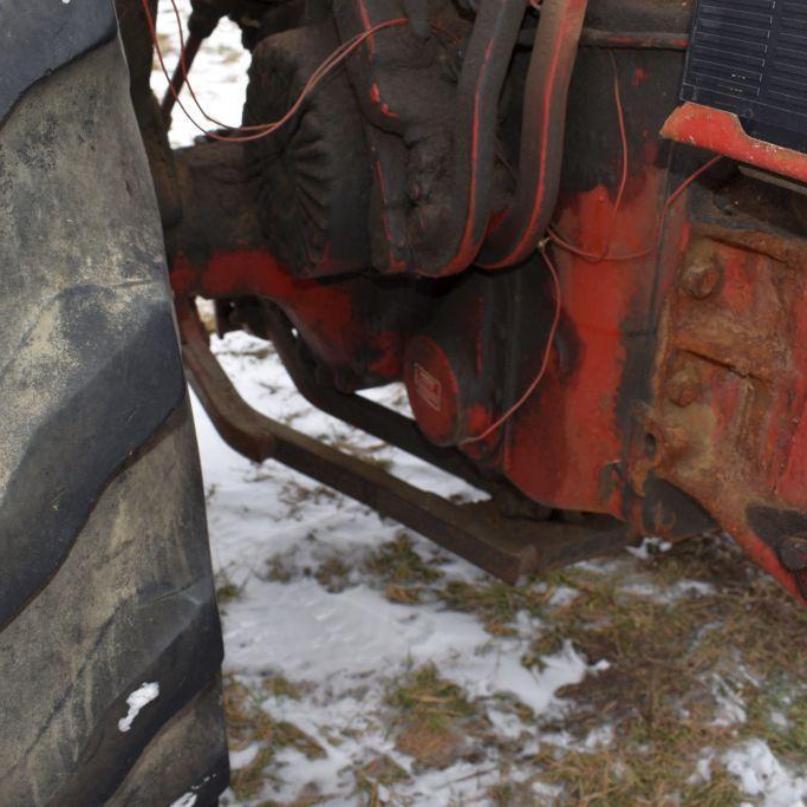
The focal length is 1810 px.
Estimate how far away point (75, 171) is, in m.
1.536
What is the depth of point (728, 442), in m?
1.768
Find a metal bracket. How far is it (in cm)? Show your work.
Pixel: (392, 493)
Edge pixels: (186, 365), (613, 551)
Size in pixels = sqrt((613 - 186)^2 + (551 - 365)^2) = 466 px
Actual size: about 60.3 cm
Distance = focal length * actual size / size in pixels = 1810 * 60.3 / 466 = 234.2 cm
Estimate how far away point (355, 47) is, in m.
1.807
